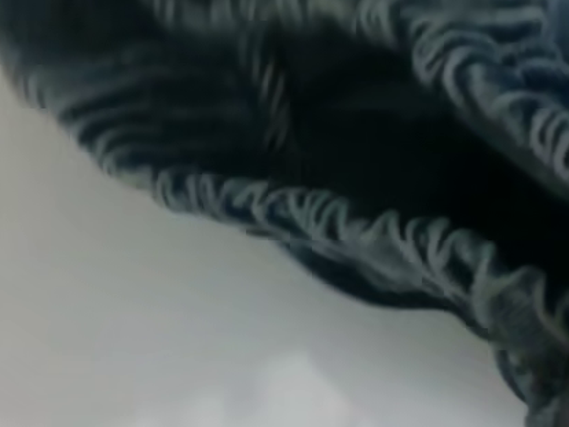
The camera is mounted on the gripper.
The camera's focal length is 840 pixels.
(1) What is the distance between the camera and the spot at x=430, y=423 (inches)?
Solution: It's 9.3 in away.
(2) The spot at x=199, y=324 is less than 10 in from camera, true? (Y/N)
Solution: Y
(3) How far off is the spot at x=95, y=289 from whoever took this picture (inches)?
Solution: 8.0 in.
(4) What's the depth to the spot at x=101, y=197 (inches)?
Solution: Its depth is about 7.9 in.
